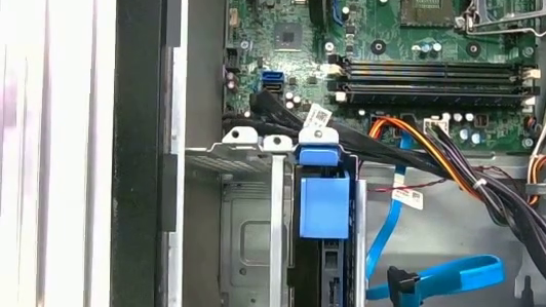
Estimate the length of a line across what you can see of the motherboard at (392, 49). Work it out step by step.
Physical size ≈ 24.1 cm
Endpoints: (227, 49), (535, 49)
Size in the image = 535 - 227 = 308 px
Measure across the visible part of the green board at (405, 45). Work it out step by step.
Physical size ≈ 24.1 cm
Endpoints: (228, 40), (533, 49)
Size in the image = sqrt((533 - 228)^2 + (49 - 40)^2) = 305 px
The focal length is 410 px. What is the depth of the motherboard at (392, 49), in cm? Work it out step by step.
Depth = focal length * physical size / size in the image = 410 * 24.1 / 308 = 32.1 cm
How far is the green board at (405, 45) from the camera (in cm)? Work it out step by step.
Depth = focal length * physical size / size in the image = 410 * 24.1 / 305 = 32.4 cm
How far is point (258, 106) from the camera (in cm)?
28.3
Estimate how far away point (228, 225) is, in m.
0.34
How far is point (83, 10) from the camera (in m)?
0.34
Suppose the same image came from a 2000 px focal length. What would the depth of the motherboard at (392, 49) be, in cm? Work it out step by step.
Depth = focal length * physical size / size in the image = 2000 * 24.1 / 308 = 156.5 cm
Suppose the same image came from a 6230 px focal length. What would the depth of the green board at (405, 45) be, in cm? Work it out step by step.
Depth = focal length * physical size / size in the image = 6230 * 24.1 / 305 = 492.3 cm
